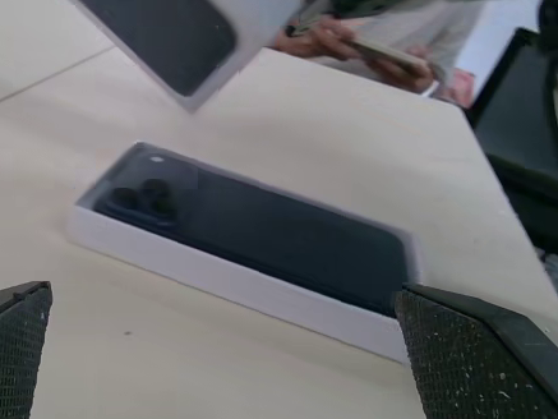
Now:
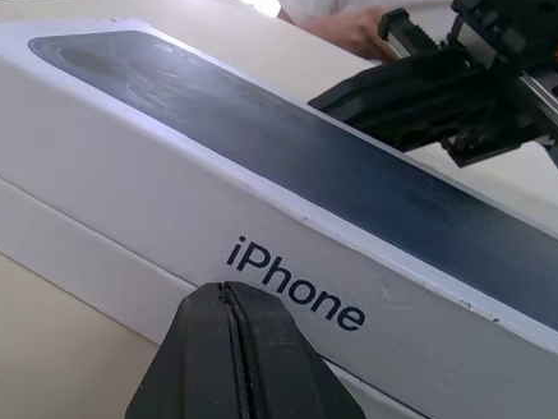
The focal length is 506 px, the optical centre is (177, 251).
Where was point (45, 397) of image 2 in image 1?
[153, 315]
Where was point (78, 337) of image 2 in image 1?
[159, 289]
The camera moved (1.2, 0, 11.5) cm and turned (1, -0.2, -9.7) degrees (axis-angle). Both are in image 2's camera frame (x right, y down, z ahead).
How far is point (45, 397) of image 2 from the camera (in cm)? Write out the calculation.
Same point in image 1: (153, 315)
Lens distortion: small
Without the rotation = (153, 315) rotated by (-1, 0.2, 9.7) degrees = (144, 319)
Disparity in x = 144 - 45 = 99 px
Pixels from centre = 144 - 177 = -33 px
Depth = (focal length * move right - pixels from centre * move ahead) / disparity = (506 * 1.2 - (-33) * 11.5) / 99 = (607.2 - (-379.5)) / 99 = 986.7 / 99 = 10.0 cm
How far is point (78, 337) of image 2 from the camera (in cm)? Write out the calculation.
Same point in image 1: (159, 289)
Lens distortion: small
Without the rotation = (159, 289) rotated by (-1, 0.2, 9.7) degrees = (154, 294)
Disparity in x = 154 - 78 = 76 px
Pixels from centre = 154 - 177 = -23 px
Depth = (focal length * move right - pixels from centre * move ahead) / disparity = (506 * 1.2 - (-23) * 11.5) / 76 = (607.2 - (-264.5)) / 76 = 871.7 / 76 = 11.5 cm
